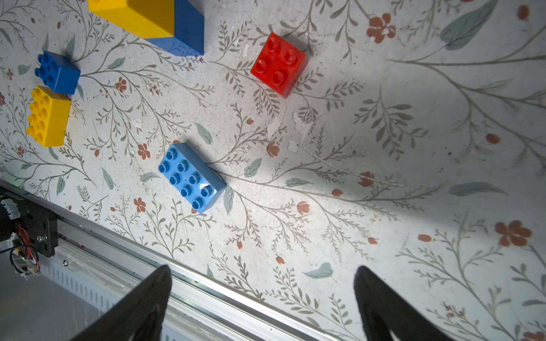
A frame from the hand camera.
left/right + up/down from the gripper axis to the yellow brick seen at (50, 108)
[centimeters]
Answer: left 26.2 centimetres; up 4.4 centimetres
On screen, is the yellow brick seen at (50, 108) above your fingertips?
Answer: yes
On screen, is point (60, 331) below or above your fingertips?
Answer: below
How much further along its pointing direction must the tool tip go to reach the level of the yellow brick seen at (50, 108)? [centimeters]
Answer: approximately 17.1 centimetres
